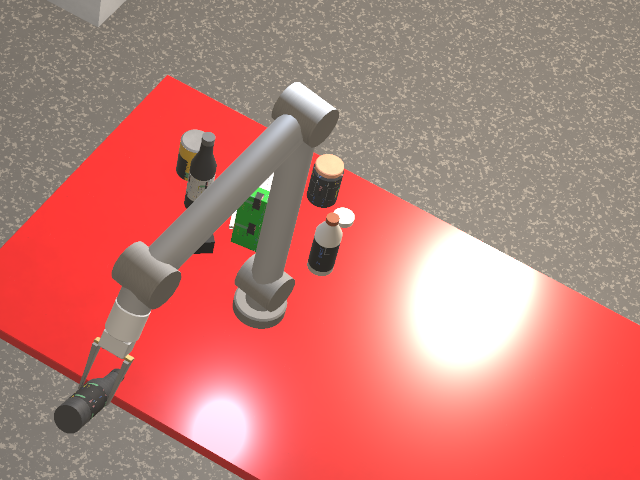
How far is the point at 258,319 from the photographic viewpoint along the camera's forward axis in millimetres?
3949

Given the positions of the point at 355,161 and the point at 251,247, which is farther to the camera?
the point at 355,161

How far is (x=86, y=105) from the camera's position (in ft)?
17.323

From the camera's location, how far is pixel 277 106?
3519mm

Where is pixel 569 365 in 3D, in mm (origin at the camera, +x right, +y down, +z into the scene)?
(567, 285, 4059)

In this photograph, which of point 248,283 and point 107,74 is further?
point 107,74

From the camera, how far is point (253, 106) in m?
5.395

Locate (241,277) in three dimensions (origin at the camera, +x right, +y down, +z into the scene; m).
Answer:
(-0.172, 0.082, 3.914)

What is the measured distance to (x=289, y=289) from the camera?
394.2 centimetres

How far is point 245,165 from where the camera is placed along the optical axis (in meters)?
3.471

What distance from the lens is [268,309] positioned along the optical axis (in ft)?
12.835

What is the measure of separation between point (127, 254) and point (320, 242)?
719 mm

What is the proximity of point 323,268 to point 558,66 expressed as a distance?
1.929m

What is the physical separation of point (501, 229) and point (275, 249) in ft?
5.157

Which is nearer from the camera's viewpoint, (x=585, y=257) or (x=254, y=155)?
(x=254, y=155)

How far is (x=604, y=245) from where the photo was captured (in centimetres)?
527.2

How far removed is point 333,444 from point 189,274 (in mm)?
535
